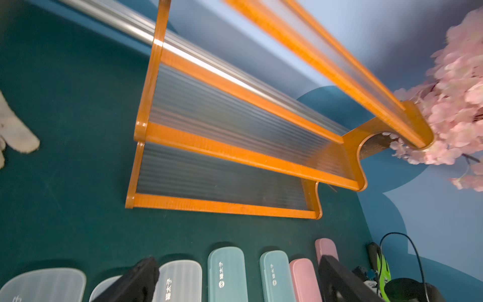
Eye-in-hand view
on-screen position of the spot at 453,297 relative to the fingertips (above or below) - below
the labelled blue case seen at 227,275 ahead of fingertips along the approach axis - 5.1 in
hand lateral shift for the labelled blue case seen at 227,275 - 0.8 in to the left
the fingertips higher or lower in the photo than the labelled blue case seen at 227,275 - higher
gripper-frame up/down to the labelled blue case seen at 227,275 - 8.8 in down
